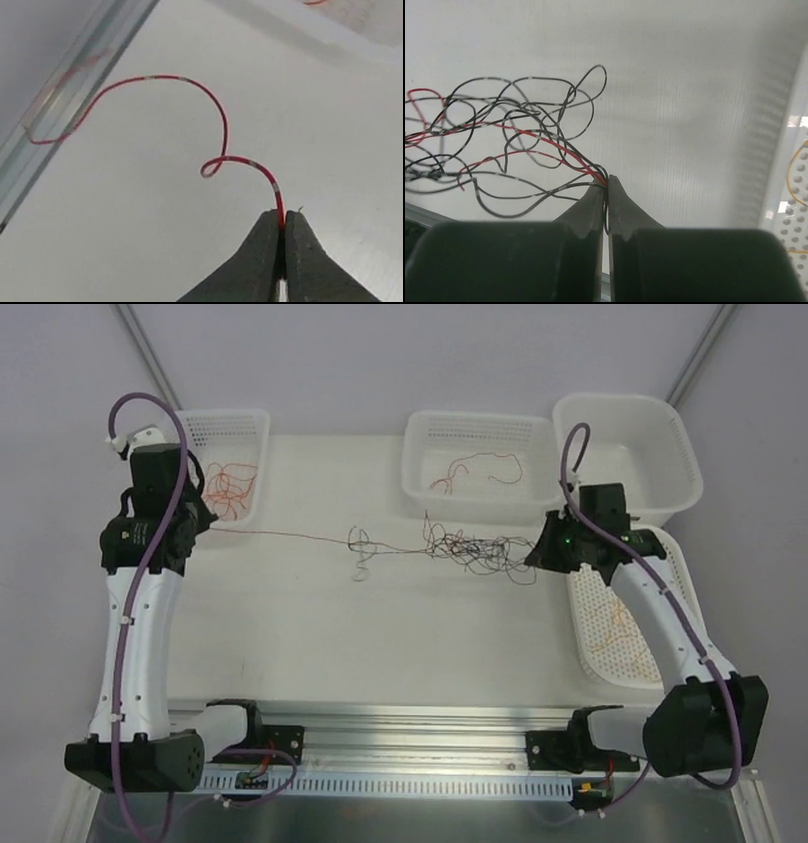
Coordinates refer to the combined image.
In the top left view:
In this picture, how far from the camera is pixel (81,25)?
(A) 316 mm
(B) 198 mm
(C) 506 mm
(C) 506 mm
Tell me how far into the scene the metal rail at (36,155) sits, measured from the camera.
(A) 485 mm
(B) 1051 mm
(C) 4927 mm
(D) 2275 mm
(A) 485 mm
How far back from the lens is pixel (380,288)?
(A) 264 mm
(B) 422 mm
(B) 422 mm
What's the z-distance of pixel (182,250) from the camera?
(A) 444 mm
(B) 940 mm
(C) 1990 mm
(A) 444 mm
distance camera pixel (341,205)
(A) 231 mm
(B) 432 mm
(B) 432 mm
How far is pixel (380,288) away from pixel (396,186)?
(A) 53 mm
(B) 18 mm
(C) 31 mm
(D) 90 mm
(D) 90 mm
